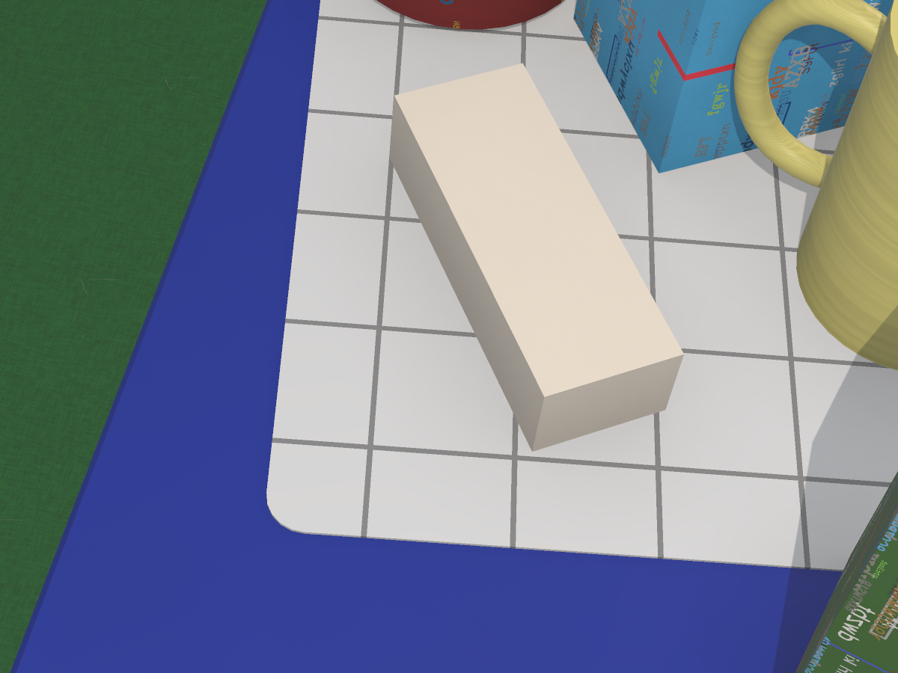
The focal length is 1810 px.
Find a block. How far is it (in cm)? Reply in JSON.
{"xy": [532, 257], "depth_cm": 50.3}
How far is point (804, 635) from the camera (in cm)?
47.7
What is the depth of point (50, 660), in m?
0.457
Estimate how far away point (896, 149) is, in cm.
46.7
